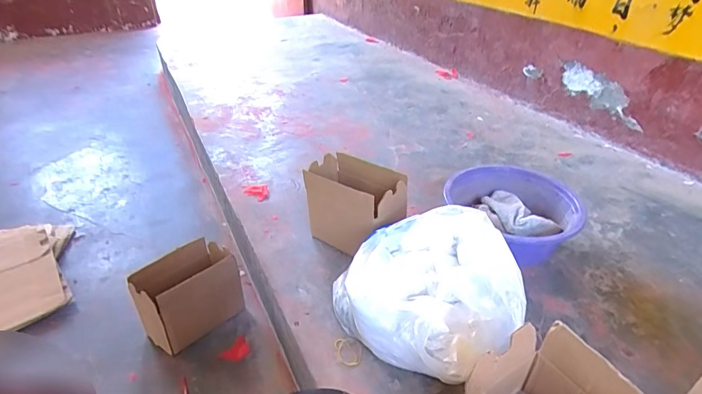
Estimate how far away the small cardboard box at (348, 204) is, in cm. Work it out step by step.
Edge pixels: (306, 202), (407, 202)
True size ~ 22.1 cm
Size in pixels = 407 - 306 = 101 px
Focal length ~ 420 px
Depth = focal length * true size / size in pixels = 420 * 22.1 / 101 = 91.9 cm
